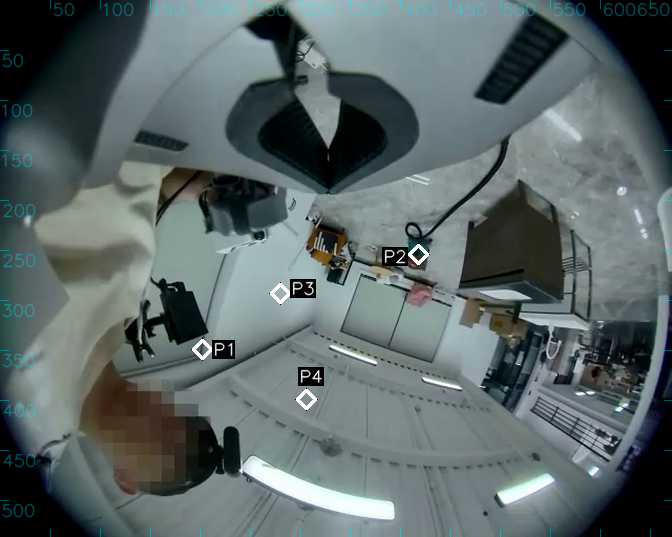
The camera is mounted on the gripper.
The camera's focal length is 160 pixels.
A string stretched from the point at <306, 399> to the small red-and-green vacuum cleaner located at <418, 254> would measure 274 centimeters.
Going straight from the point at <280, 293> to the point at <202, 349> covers 153 centimeters.
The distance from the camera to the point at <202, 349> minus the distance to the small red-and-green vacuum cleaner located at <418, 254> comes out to -63 centimeters.
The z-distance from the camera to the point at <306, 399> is 201 centimeters.
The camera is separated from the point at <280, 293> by 275 centimeters.
